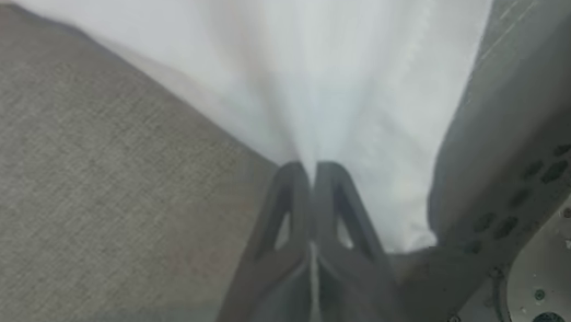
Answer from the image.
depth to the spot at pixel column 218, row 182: 159 mm
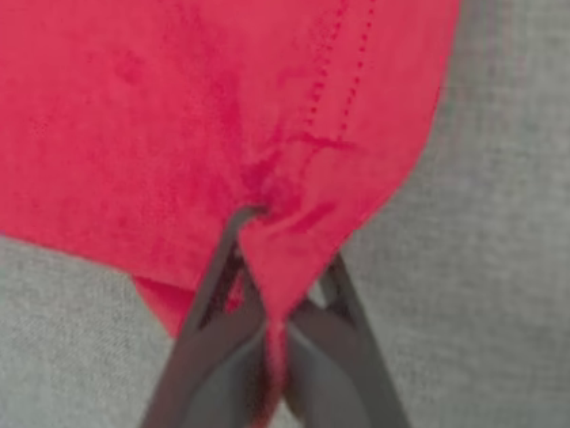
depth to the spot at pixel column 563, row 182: 123 mm
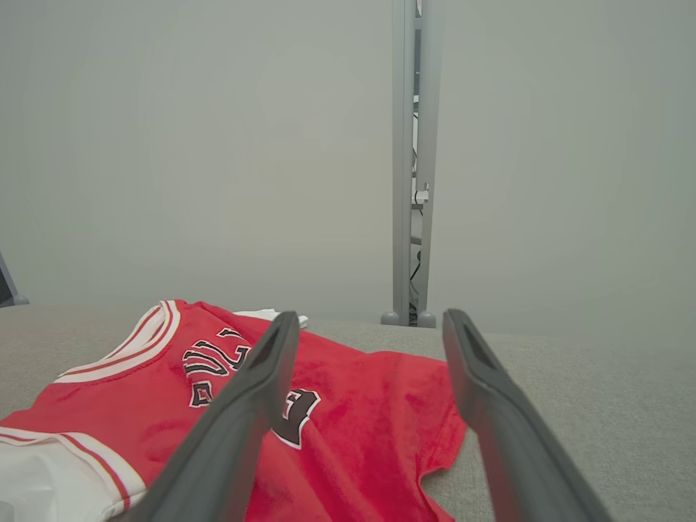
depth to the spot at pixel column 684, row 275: 575 mm
